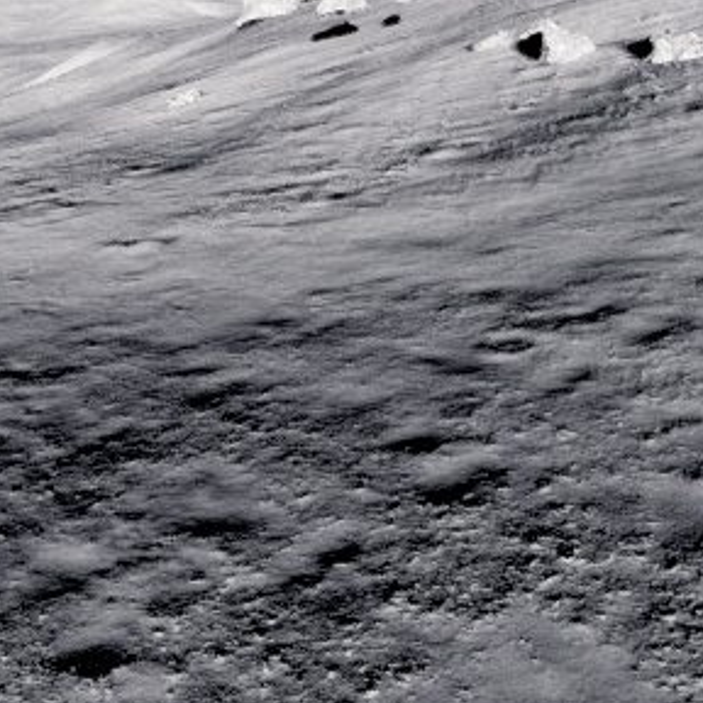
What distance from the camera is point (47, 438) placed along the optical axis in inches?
401

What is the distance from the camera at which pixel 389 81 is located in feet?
110

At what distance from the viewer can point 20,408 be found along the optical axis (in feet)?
36.8

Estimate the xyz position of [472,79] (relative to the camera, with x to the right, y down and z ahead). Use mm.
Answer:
(4392, -10433, 30125)

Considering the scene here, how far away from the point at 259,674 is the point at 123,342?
27.5 ft

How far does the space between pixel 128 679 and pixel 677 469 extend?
17.3 ft

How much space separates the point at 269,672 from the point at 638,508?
3.55 metres

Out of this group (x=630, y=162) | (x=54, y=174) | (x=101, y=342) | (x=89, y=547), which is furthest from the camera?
(x=54, y=174)

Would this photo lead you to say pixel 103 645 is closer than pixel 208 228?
Yes

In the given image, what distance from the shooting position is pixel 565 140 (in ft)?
69.2

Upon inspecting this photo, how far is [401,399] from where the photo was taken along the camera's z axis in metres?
9.92

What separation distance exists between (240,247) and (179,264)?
1499 mm

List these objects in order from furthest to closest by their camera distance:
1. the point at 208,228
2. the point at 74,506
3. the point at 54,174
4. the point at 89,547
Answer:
the point at 54,174 > the point at 208,228 > the point at 74,506 > the point at 89,547

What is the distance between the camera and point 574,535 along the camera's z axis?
7.12 metres

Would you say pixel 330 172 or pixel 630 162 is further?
pixel 330 172

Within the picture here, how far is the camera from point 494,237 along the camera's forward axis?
15296mm

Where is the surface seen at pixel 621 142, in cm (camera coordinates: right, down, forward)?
(634, -510, 1971)

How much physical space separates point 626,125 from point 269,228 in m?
9.56

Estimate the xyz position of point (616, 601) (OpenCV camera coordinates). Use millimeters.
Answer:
(1934, 1865, 6355)

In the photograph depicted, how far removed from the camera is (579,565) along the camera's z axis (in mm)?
6772

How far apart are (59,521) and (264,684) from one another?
352 cm

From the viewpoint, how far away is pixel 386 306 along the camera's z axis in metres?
13.0

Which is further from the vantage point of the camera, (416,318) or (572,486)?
(416,318)
